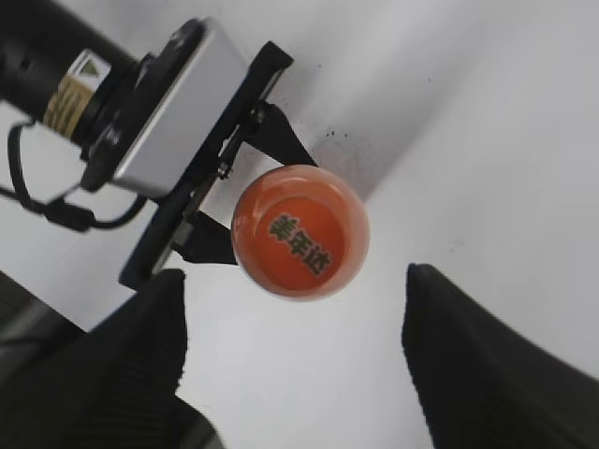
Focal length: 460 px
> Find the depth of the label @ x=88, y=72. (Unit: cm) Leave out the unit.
23.4
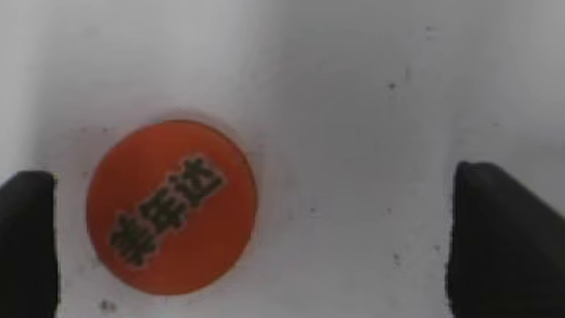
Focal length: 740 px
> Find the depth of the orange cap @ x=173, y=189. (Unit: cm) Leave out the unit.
13.8
